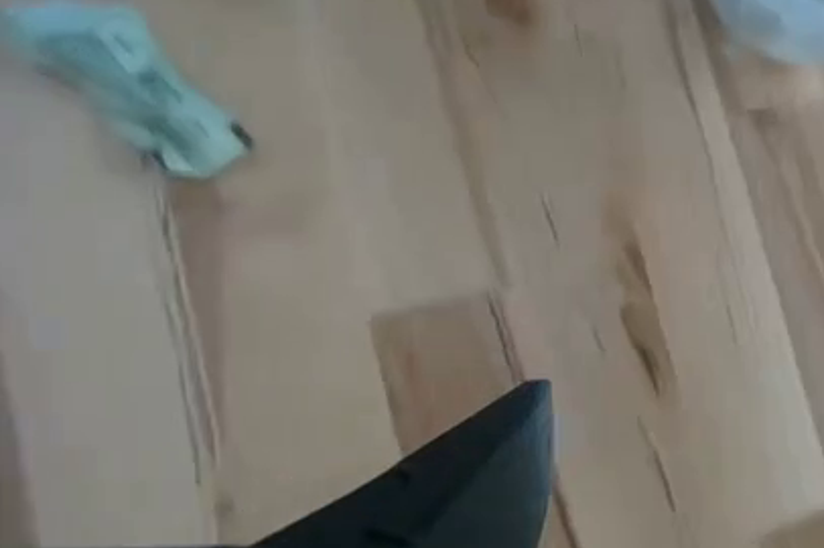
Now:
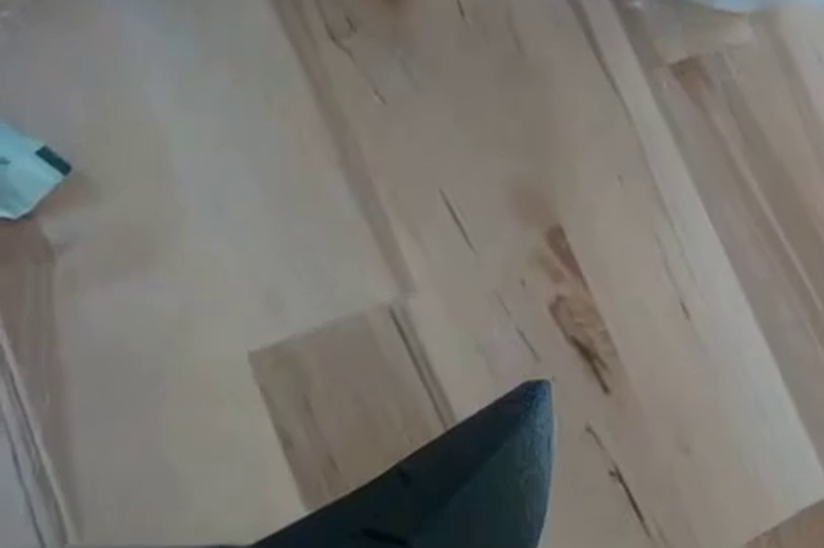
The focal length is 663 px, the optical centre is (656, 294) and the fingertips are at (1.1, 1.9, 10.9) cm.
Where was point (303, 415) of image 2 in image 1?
[408, 381]
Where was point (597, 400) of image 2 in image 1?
[648, 398]
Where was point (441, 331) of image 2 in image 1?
[528, 322]
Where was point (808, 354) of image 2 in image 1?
out of view
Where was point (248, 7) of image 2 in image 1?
[399, 9]
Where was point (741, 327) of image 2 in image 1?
[778, 350]
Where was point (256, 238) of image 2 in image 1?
[386, 221]
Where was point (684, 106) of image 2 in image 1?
[757, 150]
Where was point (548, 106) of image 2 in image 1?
[640, 135]
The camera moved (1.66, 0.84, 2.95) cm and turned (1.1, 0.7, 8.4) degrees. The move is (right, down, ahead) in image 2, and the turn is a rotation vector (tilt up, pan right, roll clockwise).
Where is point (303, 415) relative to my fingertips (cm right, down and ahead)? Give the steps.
Match in image 1: (408, 381)
Lens distortion: small
With the camera's turn undone = (408, 381) rotated by (-1.1, -0.7, -8.4) degrees = (414, 431)
Parallax in x = 414 − 303 = 111 px
Pixels from centre = 414 − 656 = -242 px
Depth = (focal length × move right − pixels from centre × move ahead) / parallax = (663 × 1.66 − (-242) × 2.95) / 111 = (1100.58 − (-713.9)) / 111 = 1814.48 / 111 = 16.3 cm
Right of the camera = (x − centre x) × depth / focal length = (303 − 656) × 16.3 / 663 = -8.7 cm
Down from the camera = (y − centre y) × depth / focal length = (415 − 294) × 16.3 / 663 = 3.0 cm
Offset = (right, down, depth) − fingertips = (-8.7, 3.0, 16.3) − (1.1, 1.9, 10.9) = (-9.8, 1.1, 5.4) cm
Between the fingers? no
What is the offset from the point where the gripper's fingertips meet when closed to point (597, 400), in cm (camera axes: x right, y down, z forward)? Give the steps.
Match in image 1: (648, 398)
Lens distortion: small
With the camera's turn undone = (648, 398) rotated by (-1.1, -0.7, -8.4) degrees = (656, 412)
Parallax in x = 656 − 597 = 59 px
Pixels from centre = 656 − 656 = 0 px
Depth = (focal length × move right − pixels from centre × move ahead) / parallax = (663 × 1.66 − 0 × 2.95) / 59 = (1100.58 − 0) / 59 = 1100.58 / 59 = 18.7 cm
Right of the camera = (x − centre x) × depth / focal length = (597 − 656) × 18.7 / 663 = -1.7 cm
Down from the camera = (y − centre y) × depth / focal length = (400 − 294) × 18.7 / 663 = 3.0 cm
Offset = (right, down, depth) − fingertips = (-1.7, 3.0, 18.7) − (1.1, 1.9, 10.9) = (-2.8, 1.1, 7.8) cm
Between the fingers? no
